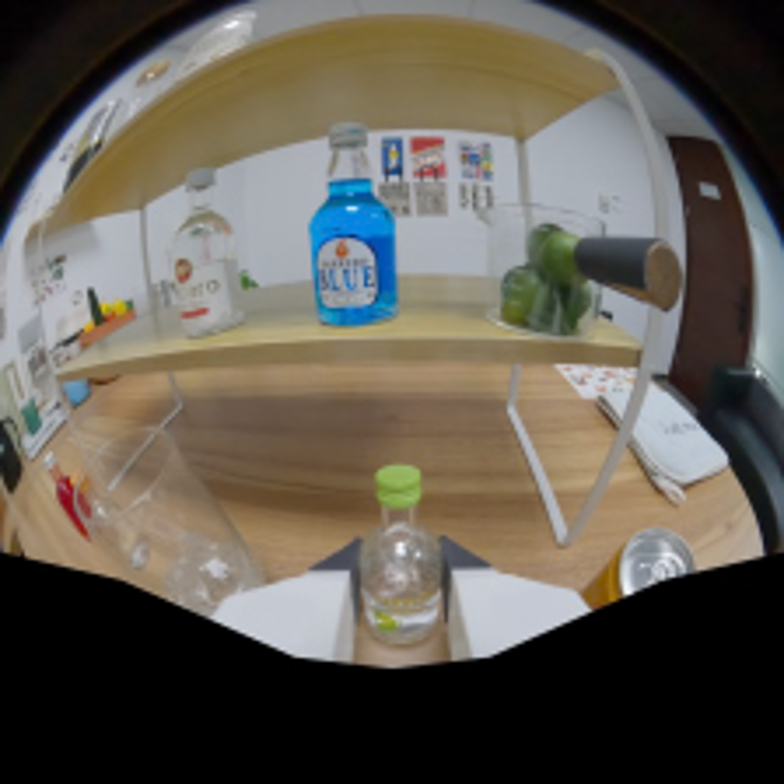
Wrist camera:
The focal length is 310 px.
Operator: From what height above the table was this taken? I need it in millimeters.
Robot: Approx. 199 mm.
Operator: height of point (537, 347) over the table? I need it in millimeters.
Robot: Approx. 157 mm.
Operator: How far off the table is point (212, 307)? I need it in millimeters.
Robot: Approx. 176 mm.
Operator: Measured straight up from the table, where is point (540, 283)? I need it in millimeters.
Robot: Approx. 183 mm.
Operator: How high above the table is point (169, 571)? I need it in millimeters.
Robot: Approx. 108 mm.
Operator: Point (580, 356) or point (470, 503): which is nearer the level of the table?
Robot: Point (470, 503).
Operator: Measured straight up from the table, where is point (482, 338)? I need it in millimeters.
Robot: Approx. 160 mm.
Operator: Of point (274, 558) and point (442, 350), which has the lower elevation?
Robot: Point (274, 558).
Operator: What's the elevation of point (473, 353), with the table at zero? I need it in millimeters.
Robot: Approx. 153 mm.
